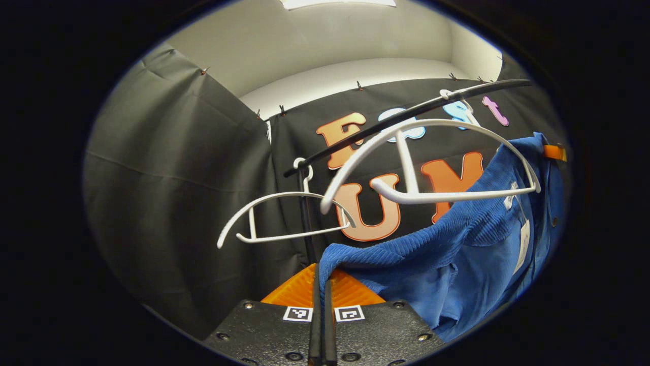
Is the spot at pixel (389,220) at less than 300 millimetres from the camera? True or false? false
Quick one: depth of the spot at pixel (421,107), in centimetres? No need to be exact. 19 centimetres
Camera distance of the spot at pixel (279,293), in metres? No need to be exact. 0.08 metres
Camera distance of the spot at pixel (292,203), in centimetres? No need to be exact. 84 centimetres
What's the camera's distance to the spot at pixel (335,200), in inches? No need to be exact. 29 inches
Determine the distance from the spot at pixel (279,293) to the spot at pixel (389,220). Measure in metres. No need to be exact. 0.65 metres
